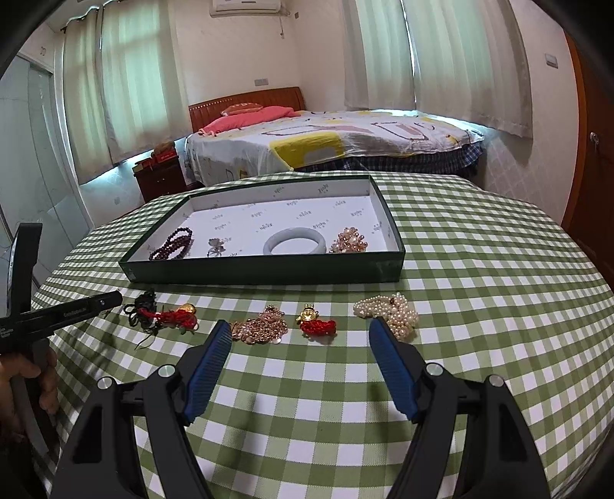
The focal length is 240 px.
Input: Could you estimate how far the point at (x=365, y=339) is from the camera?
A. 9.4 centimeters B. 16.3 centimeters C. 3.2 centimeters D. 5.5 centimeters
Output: B.
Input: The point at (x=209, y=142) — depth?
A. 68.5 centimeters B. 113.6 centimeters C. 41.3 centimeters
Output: B.
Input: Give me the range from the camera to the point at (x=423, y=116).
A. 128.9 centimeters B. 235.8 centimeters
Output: A.
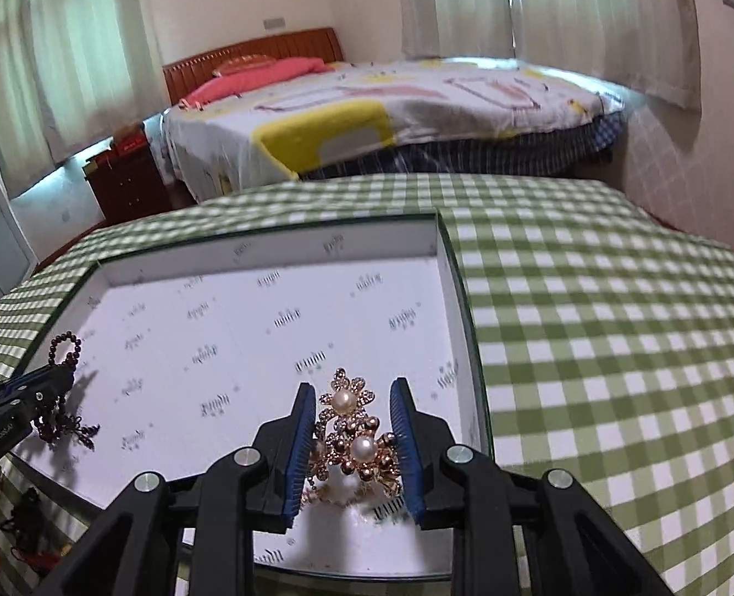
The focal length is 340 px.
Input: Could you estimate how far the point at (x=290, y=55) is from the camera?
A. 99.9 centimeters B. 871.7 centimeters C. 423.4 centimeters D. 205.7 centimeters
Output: D.
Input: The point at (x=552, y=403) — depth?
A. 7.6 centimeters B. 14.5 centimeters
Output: B.
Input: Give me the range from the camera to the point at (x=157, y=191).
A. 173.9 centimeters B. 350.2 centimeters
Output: A.
